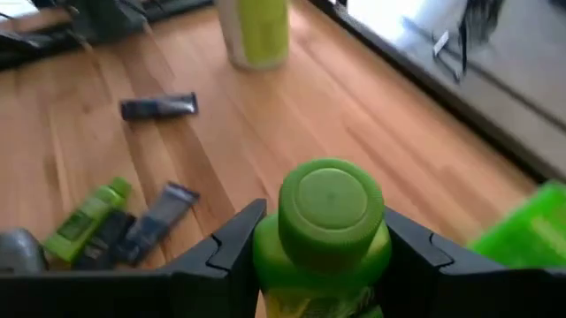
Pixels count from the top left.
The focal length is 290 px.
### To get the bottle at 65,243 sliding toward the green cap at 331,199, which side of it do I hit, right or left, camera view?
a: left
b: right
a

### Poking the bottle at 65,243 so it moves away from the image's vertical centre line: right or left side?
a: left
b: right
b

